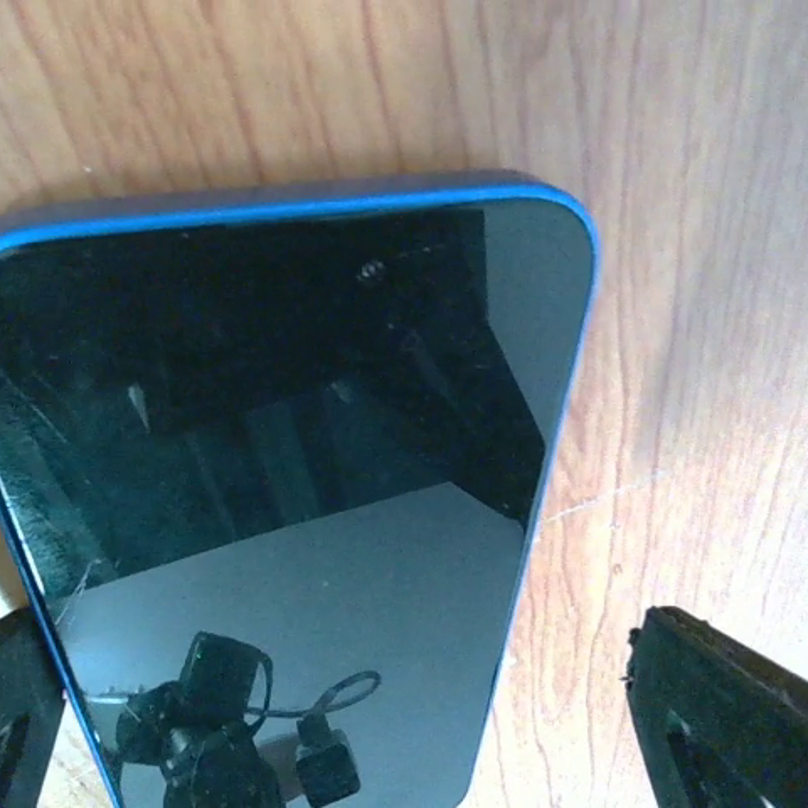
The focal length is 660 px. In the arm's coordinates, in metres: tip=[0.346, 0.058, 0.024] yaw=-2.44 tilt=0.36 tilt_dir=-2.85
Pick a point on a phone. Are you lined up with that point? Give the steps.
Phone: pixel (261, 416)
Where the gripper would land: (331, 612)
Offset right in the picture ≈ -0.008 m
Offset up in the picture ≈ 0.037 m
Picture right, in the arm's axes = (cos(yaw), sin(yaw)) = (cos(-2.44), sin(-2.44)) = (-0.764, -0.645)
Picture up, in the arm's axes = (-sin(yaw), cos(yaw)) = (0.645, -0.764)
Move = offset right × picture right + offset up × picture up = -0.008 × (-0.764, -0.645) + 0.037 × (0.645, -0.764) = (0.030, -0.023) m
Target = tip + move = (0.346, 0.058) + (0.030, -0.023) = (0.376, 0.035) m
Length of the move = √(0.030² + (-0.023)²) = 0.038 m
Lined up (within 0.02 m)? 0.038 ≥ 0.02, so no
